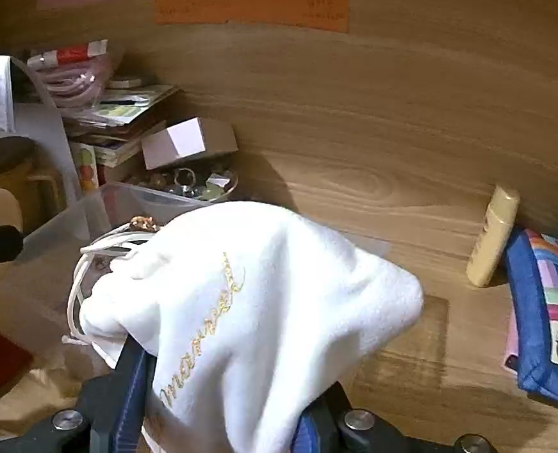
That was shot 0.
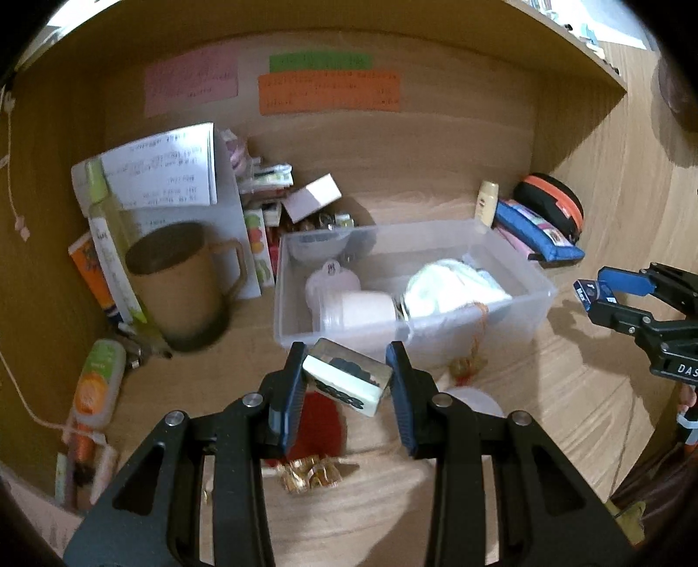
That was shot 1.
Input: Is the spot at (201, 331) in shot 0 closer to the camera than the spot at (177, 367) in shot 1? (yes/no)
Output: Yes.
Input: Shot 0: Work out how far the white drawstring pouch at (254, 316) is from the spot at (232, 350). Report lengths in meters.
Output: 0.01 metres.
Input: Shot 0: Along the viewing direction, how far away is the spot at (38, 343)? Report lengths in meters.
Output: 0.24 metres.
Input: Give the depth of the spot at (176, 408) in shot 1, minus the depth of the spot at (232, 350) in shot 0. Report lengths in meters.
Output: 0.10 metres.
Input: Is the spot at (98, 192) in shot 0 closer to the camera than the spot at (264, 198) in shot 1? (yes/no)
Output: No.
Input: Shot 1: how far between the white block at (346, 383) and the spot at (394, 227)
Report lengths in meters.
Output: 0.24 metres.
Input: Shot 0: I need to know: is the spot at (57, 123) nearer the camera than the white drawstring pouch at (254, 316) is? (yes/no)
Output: No.
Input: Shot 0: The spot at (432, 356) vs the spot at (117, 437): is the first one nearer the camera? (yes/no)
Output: No.
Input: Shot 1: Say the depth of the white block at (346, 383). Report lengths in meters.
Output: 0.10 metres.
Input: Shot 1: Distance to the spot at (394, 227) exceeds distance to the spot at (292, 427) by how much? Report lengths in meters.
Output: 0.24 metres.
